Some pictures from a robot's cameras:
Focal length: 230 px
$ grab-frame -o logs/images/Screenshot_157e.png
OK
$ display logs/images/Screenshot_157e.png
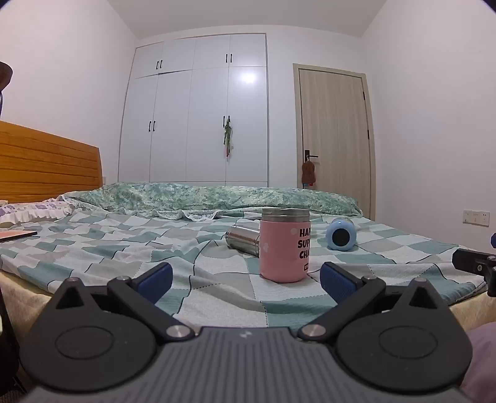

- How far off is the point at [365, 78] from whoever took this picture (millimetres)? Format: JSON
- {"result_mm": 2241}
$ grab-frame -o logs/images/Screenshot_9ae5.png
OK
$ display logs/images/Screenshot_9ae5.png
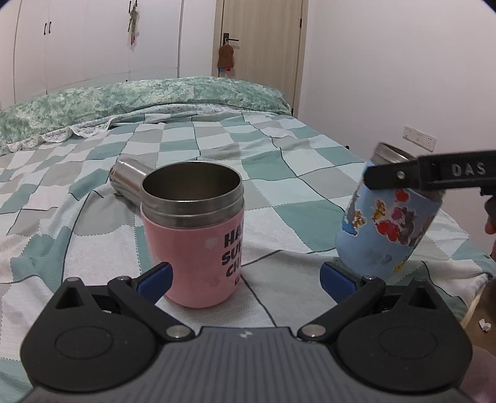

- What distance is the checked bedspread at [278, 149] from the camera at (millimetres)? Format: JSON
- {"result_mm": 539}
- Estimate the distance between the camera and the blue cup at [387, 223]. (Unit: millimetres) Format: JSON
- {"result_mm": 153}
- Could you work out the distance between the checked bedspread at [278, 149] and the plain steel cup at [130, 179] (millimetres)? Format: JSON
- {"result_mm": 351}
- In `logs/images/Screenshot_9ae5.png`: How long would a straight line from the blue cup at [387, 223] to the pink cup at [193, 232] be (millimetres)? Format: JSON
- {"result_mm": 140}
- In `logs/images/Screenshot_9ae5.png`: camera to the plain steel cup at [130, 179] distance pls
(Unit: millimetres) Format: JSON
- {"result_mm": 310}
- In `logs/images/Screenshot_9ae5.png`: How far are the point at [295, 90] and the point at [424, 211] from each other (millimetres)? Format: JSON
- {"result_mm": 2350}
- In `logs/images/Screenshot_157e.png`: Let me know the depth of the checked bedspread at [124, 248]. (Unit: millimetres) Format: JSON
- {"result_mm": 450}
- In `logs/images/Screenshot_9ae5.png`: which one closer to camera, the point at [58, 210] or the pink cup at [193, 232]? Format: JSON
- {"result": "pink cup at [193, 232]"}
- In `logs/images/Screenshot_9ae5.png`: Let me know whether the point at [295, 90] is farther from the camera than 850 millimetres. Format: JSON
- {"result": true}
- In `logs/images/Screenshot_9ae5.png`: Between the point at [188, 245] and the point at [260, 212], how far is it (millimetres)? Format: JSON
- {"result_mm": 186}
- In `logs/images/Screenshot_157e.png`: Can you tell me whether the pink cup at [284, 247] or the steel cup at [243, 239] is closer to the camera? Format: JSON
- {"result": "pink cup"}
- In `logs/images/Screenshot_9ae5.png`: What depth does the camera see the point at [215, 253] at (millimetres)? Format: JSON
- {"result_mm": 157}
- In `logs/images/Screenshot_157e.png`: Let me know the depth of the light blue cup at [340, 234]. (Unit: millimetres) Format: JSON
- {"result_mm": 535}
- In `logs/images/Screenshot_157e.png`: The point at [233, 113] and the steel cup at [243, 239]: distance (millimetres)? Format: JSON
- {"result_mm": 2066}
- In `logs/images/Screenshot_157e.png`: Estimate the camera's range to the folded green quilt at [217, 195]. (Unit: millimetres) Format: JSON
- {"result_mm": 1218}
